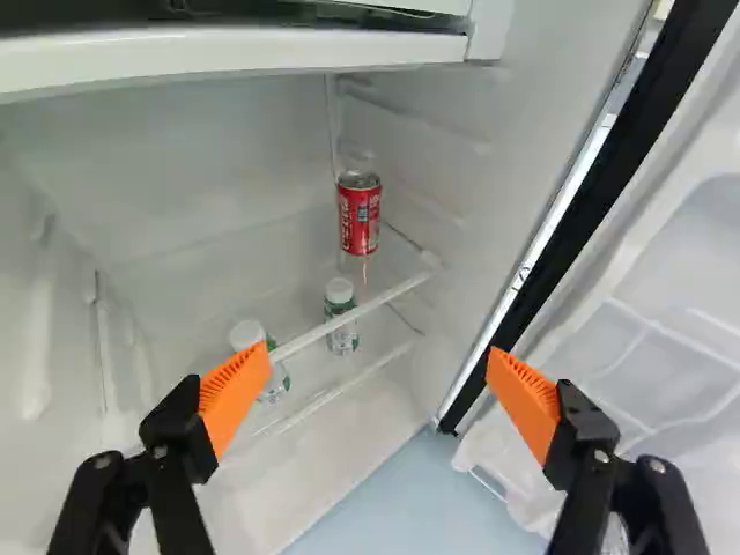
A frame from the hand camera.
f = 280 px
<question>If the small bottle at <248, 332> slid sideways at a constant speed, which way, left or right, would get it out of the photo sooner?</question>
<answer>left</answer>
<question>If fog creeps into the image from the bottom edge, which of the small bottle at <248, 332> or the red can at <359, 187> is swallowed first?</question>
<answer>the small bottle</answer>
